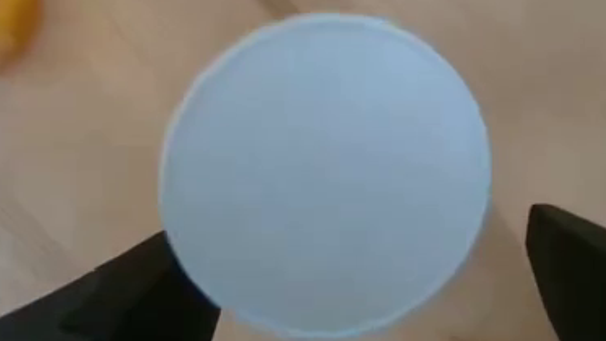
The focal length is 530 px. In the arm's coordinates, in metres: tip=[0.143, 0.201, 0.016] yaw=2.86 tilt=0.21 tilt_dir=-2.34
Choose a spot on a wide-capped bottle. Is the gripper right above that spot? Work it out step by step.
Wide-capped bottle: pixel (325, 172)
Going straight down, the gripper lands at: (389, 224)
Offset right in the picture: about -0.016 m
Offset up in the picture: about 0.020 m
Picture right, in the arm's axes = (cos(yaw), sin(yaw)) = (cos(2.86), sin(2.86)) = (-0.961, 0.278)
Picture up, in the arm's axes = (-sin(yaw), cos(yaw)) = (-0.278, -0.961)
Move = offset right * picture right + offset up * picture up = -0.016 * (-0.961, 0.278) + 0.020 * (-0.278, -0.961) = (0.010, -0.024) m
Goal = tip + move = (0.143, 0.201) + (0.010, -0.024) = (0.153, 0.177) m
Length of the move = sqrt(0.010^2 + (-0.024)^2) = 0.026 m
Lined up (within 0.02 m)? 0.026 >= 0.02, so no
